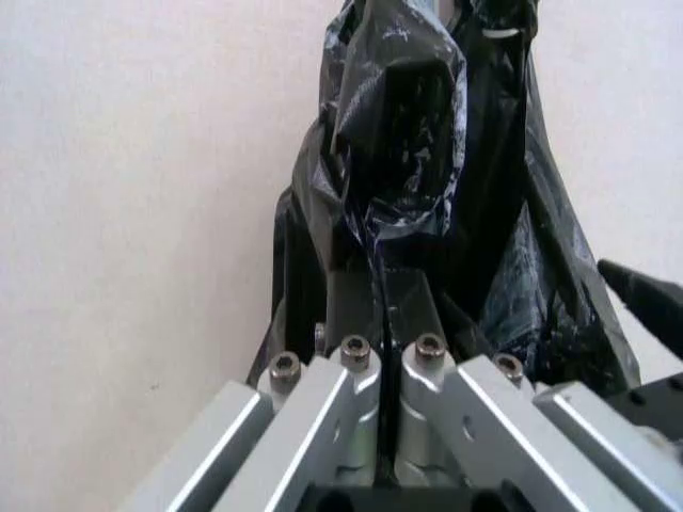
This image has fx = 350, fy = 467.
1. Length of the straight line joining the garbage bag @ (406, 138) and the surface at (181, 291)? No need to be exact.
22 centimeters.
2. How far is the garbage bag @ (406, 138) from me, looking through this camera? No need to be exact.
13 centimeters.
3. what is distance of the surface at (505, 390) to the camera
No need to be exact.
7 centimeters.
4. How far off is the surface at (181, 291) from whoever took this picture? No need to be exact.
28 centimeters.
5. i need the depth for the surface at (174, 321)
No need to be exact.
29 centimeters.
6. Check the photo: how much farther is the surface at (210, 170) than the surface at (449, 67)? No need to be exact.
13 centimeters.
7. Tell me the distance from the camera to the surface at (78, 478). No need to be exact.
33 centimeters.
